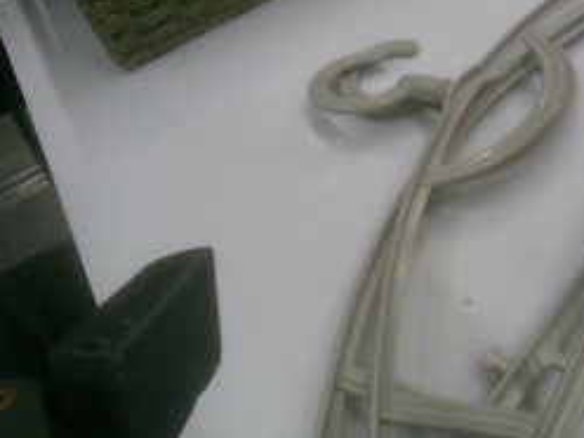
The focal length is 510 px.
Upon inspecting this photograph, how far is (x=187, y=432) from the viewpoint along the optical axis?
208 mm

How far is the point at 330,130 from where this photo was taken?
287 millimetres

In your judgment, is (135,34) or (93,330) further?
(135,34)

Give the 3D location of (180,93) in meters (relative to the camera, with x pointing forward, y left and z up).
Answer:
(0.340, 0.069, 0.079)

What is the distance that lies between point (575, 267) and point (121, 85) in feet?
0.984

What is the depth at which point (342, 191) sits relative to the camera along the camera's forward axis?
25.9 centimetres

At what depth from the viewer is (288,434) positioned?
0.644 feet

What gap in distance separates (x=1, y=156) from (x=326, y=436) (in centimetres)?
140.7

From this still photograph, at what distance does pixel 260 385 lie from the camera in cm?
21.2

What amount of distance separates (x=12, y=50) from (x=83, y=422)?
1.380ft

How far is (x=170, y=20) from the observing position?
35.5 centimetres

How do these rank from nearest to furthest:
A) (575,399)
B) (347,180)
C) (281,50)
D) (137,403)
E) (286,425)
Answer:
(137,403) → (575,399) → (286,425) → (347,180) → (281,50)

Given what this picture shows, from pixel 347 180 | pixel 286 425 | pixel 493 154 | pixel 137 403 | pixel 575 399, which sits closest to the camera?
pixel 137 403

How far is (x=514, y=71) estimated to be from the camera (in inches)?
10.51

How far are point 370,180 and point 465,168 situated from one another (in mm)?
49

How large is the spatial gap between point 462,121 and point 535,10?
8.5 cm

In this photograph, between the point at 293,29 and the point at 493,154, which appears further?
the point at 293,29

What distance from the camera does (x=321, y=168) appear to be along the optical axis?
0.272 meters

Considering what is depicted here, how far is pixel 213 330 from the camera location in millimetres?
97

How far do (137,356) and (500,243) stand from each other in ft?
0.607

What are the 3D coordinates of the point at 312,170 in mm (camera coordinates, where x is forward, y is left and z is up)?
(273, -11, 25)

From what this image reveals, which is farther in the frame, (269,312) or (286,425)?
(269,312)

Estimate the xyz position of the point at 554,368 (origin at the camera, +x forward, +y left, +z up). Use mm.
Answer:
(179, -99, -57)
